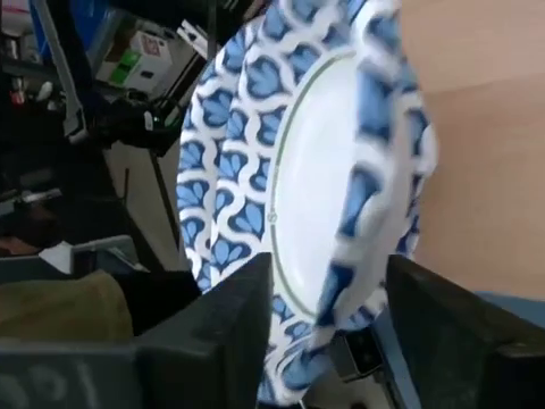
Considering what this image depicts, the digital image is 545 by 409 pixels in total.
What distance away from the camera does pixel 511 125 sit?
0.17 metres

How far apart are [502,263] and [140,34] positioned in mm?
2565

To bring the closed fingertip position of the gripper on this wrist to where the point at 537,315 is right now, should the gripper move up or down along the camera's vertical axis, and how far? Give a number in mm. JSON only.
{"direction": "down", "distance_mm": 35}

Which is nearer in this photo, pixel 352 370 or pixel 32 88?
pixel 352 370

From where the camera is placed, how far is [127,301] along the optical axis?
0.74 metres

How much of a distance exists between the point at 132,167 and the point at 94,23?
3.032 feet

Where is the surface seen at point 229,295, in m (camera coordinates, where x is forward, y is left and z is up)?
(0.077, 0.009, -0.019)

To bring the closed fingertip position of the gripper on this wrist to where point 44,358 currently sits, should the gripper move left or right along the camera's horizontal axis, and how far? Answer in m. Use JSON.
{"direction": "left", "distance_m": 0.039}

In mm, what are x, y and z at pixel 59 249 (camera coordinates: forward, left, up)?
(1344, 749, -159)

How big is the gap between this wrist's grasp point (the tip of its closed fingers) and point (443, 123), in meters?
0.14

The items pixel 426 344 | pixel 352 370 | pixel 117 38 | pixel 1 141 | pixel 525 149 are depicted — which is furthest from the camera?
pixel 117 38

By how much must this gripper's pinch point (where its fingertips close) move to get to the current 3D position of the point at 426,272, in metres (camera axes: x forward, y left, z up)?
(-0.021, -0.019, 0.003)

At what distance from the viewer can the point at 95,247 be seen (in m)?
1.61

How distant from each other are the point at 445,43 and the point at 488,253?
0.12m

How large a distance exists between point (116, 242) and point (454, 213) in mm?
1685

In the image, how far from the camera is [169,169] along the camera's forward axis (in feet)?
7.38

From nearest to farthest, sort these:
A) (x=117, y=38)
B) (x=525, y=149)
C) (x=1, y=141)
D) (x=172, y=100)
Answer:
1. (x=525, y=149)
2. (x=1, y=141)
3. (x=172, y=100)
4. (x=117, y=38)

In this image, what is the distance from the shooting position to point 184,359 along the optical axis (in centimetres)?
4.6

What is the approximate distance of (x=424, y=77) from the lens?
8.17 inches

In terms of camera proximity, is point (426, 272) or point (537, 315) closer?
point (426, 272)

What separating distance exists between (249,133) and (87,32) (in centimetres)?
229.9

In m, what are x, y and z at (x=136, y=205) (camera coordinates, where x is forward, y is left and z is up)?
(2.578, 0.921, -0.004)

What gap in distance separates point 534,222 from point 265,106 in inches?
6.39

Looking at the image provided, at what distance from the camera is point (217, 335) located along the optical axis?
0.06 metres

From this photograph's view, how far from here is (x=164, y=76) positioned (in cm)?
246.9

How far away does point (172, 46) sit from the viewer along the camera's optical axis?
7.989 ft

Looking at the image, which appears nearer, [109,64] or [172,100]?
[172,100]
